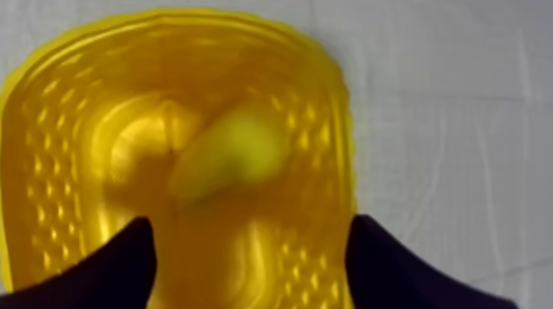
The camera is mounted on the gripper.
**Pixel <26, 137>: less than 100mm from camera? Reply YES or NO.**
NO

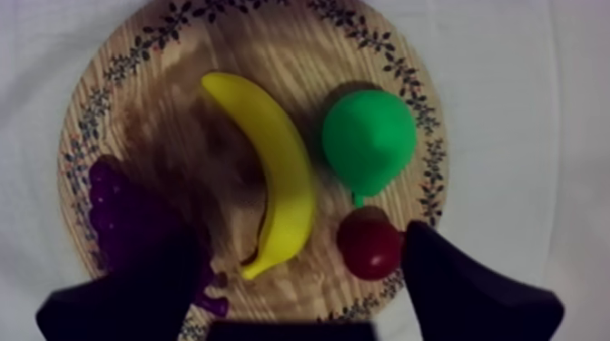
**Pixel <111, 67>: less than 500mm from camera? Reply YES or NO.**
YES

